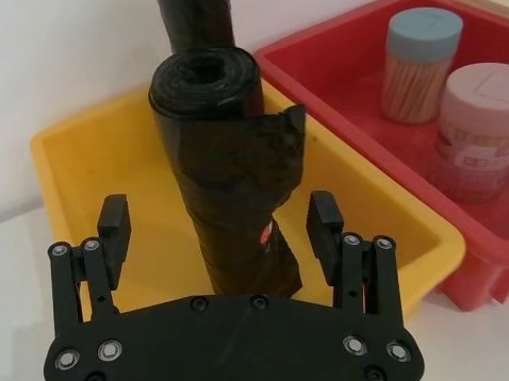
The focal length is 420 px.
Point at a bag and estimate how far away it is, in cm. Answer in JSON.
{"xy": [224, 168], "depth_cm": 15.9}
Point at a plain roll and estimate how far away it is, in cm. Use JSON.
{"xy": [196, 9], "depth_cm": 24.0}
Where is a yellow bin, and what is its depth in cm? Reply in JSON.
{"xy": [80, 156], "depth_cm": 34.5}
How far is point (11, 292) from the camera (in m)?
0.313
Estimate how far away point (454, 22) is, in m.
0.307
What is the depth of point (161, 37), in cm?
34.0
